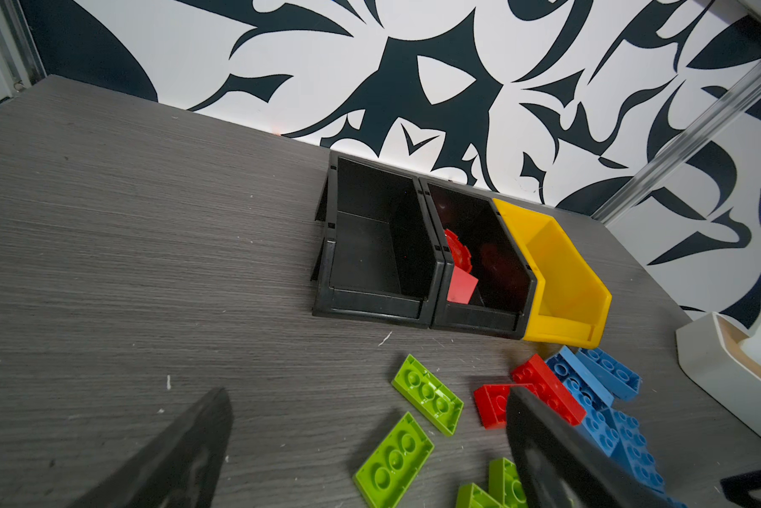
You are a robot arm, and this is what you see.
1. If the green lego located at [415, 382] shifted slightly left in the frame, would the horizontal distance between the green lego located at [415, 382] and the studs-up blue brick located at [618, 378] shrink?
no
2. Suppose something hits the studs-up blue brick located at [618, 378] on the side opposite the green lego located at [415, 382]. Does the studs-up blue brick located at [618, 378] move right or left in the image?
left
